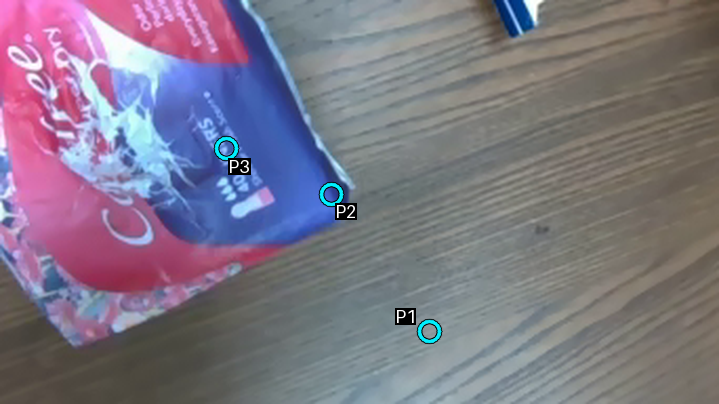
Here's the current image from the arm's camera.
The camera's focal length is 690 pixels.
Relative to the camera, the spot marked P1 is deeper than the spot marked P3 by 8.2cm.
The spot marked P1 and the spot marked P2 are 10.9cm apart.
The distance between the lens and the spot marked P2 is 27.4cm.
